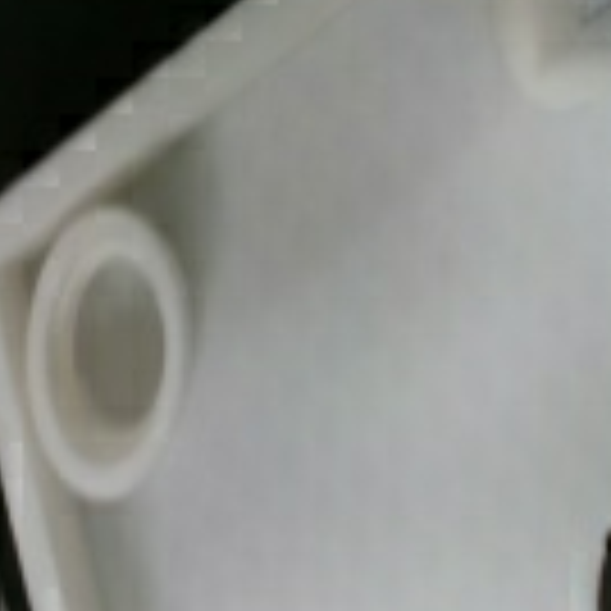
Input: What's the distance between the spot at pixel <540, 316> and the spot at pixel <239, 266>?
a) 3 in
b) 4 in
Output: a
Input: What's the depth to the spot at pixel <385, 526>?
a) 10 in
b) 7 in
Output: b
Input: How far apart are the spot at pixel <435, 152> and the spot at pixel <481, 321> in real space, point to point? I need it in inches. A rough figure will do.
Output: 1 in.
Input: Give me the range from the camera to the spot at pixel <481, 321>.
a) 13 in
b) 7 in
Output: b
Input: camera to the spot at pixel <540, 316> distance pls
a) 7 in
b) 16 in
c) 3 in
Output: a
